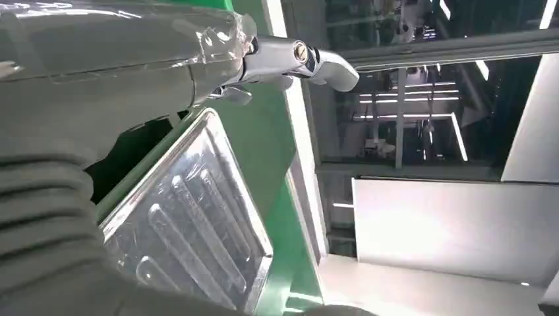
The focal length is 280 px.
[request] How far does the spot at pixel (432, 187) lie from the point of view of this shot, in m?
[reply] 2.93 m
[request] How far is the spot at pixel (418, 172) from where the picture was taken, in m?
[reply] 3.00 m
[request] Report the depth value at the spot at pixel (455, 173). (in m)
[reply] 2.85 m
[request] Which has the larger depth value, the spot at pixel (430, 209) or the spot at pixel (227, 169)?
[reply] the spot at pixel (430, 209)
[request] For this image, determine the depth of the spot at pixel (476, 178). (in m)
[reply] 2.76 m
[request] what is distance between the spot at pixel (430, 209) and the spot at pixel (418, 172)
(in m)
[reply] 0.44 m
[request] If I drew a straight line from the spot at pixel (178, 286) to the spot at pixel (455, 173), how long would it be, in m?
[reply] 3.14 m
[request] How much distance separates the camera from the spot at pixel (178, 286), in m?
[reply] 0.32 m
